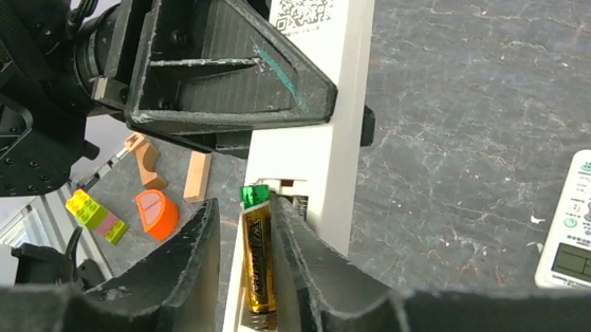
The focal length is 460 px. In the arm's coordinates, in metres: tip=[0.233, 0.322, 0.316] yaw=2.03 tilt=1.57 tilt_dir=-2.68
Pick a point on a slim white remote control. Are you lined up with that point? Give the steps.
Slim white remote control: at (584, 251)
Going straight down, the gripper lands at: (253, 214)
Offset right in the picture ≈ 0.147 m
Offset up in the picture ≈ 0.080 m, after correcting for the viewing angle (in raw pixels, the point is below the landing spot)
Picture right, in the arm's axes = (cos(yaw), sin(yaw)) = (cos(2.03), sin(2.03)) = (-0.443, 0.896)
Picture up, in the arm's axes = (-sin(yaw), cos(yaw)) = (-0.896, -0.443)
Move = offset right · picture right + offset up · picture up = 0.147 · (-0.443, 0.896) + 0.080 · (-0.896, -0.443) = (-0.137, 0.096) m
Target = tip + move = (0.233, 0.322) + (-0.137, 0.096) = (0.096, 0.418) m
Length of the move = √((-0.137)² + 0.096²) = 0.167 m
Lined up (within 0.02 m)? 0.167 ≥ 0.02, so no
